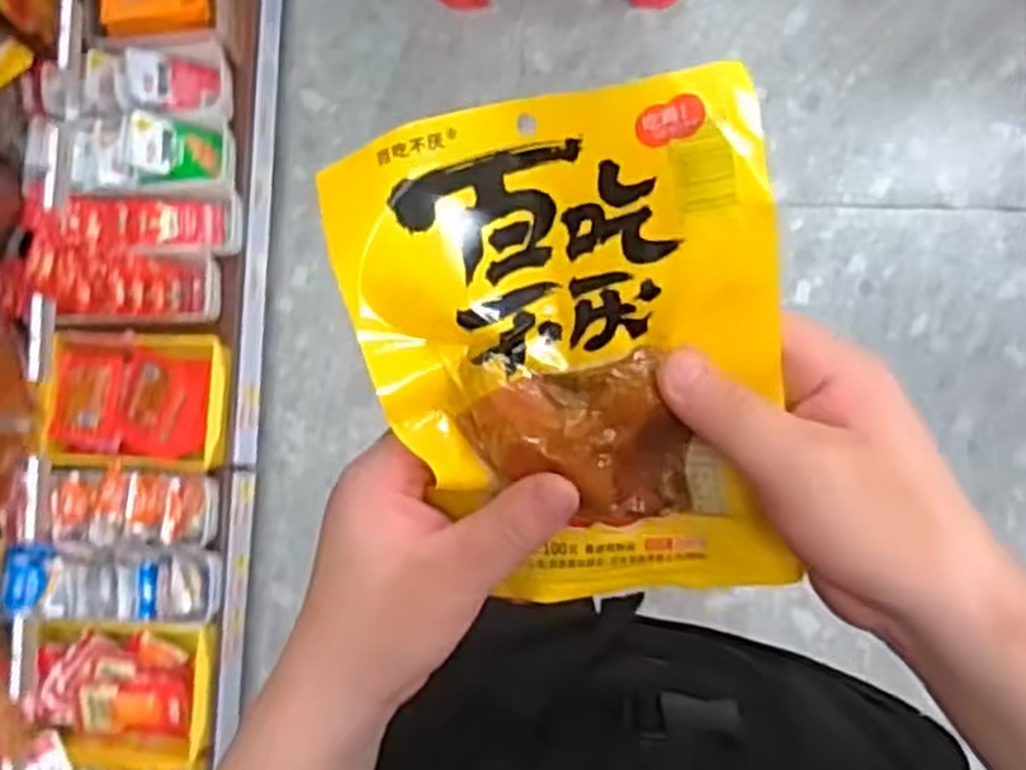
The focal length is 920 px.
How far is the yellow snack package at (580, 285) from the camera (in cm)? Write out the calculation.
Edges: (536, 95), (621, 593)
Physical size ≈ 18.9 cm
Apparent size = √((621 - 536)² + (593 - 95)²) = 505 px
Depth = focal length · physical size / apparent size = 920 · 18.9 / 505 = 34.4 cm
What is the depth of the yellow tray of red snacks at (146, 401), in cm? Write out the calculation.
Edges: (41, 401), (229, 401)
Physical size ≈ 25.4 cm
Apparent size = 229 - 41 = 188 px
Depth = focal length · physical size / apparent size = 920 · 25.4 / 188 = 124.3 cm
